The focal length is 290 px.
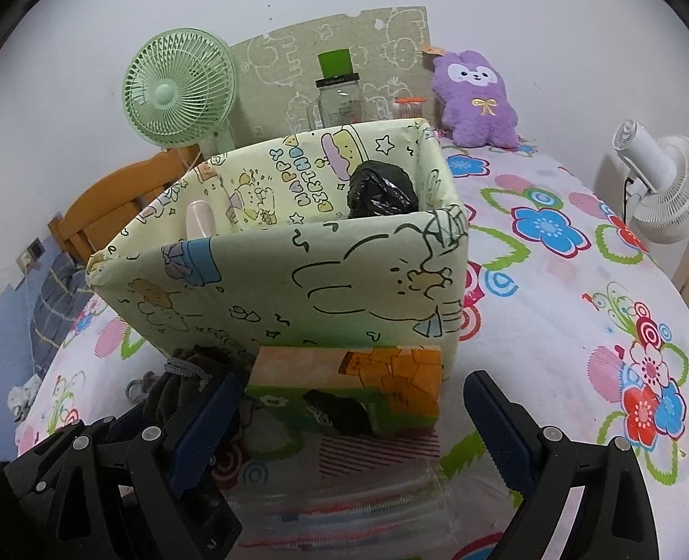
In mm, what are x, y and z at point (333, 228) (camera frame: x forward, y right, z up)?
(80, -3, 15)

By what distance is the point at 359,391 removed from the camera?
9.0 centimetres

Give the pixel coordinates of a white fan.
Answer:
[664,179]

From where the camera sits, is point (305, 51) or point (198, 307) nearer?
point (198, 307)

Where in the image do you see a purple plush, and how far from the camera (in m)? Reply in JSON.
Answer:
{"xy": [476, 98], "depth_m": 0.361}

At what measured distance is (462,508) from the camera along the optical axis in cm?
8.6

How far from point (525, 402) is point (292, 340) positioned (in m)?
0.120

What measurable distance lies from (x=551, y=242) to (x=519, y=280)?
6.6 cm

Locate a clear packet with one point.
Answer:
(353, 508)

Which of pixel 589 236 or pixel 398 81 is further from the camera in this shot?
pixel 398 81

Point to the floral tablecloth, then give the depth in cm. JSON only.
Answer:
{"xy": [562, 301], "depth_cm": 15.3}

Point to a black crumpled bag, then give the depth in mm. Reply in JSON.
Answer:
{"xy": [377, 196], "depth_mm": 180}

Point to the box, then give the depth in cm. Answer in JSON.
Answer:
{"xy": [306, 272], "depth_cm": 9.0}

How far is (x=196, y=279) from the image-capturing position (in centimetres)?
10.1

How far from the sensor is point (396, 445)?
11.7 centimetres

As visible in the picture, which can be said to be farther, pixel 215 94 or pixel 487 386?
pixel 215 94

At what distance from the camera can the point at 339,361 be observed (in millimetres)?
97

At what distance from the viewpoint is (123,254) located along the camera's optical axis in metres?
0.141

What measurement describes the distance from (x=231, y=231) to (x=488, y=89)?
45.2cm

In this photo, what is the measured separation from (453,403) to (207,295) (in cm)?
12.5

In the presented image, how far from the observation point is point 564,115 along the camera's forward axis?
0.421 meters

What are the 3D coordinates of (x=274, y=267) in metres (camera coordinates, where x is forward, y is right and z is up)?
(0.091, -0.023, 0.004)

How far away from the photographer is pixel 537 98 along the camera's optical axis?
1.370 ft
